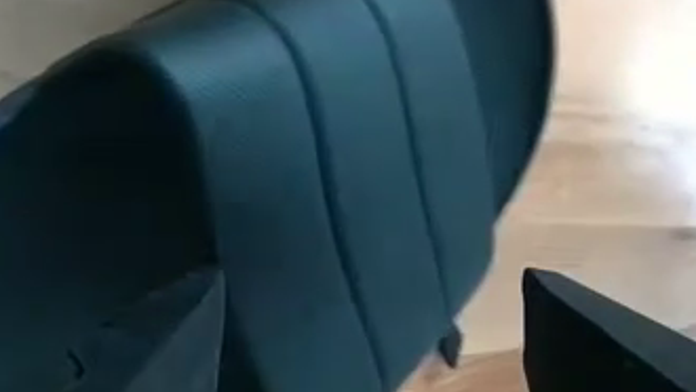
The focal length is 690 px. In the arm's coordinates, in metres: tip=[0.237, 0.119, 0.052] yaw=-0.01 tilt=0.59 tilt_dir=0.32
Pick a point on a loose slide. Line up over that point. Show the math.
Loose slide: pixel (338, 178)
Where the gripper would land: (325, 275)
Offset right in the picture: about 0.002 m
Offset up in the picture: about 0.018 m
Picture right, in the arm's axes = (cos(yaw), sin(yaw)) = (cos(-0.01), sin(-0.01)) = (1.000, -0.010)
Picture up, in the arm's axes = (-sin(yaw), cos(yaw)) = (0.010, 1.000)
Move = offset right * picture right + offset up * picture up = 0.002 * (1.000, -0.010) + 0.018 * (0.010, 1.000) = (0.002, 0.018) m
Target = tip + move = (0.237, 0.119) + (0.002, 0.018) = (0.239, 0.137) m
Length of the move = sqrt(0.002^2 + 0.018^2) = 0.018 m
Already lined up (within 0.02 m)? 0.018 < 0.02, so yes
